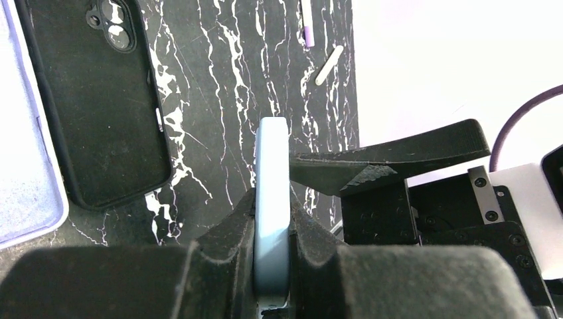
Input: How far does the camera sit from the lavender case seen at (x=26, y=166), in centimeters? Number only.
Output: 16.5
Input: Can you see whether the black case seen at (x=99, y=100) or the point at (x=225, y=72) is farther from the camera?
Output: point at (x=225, y=72)
Input: How far off is the lavender case seen at (x=26, y=166) from the black case seen at (x=99, y=100), in centimeters? Number only.
Output: 6.1
Input: What's the depth to the point at (x=347, y=80), in centimeters? Number only.
Output: 59.4
Input: How far off is the point at (x=102, y=111) from whoever took this picture, in centimeters? Number only.
Output: 20.0
Input: If you measured from the camera, would the point at (x=352, y=39) or the point at (x=241, y=242) be closer?
Output: point at (x=241, y=242)
Input: Which is the more distant of the point at (x=212, y=173) and the point at (x=40, y=181)?
Output: point at (x=212, y=173)
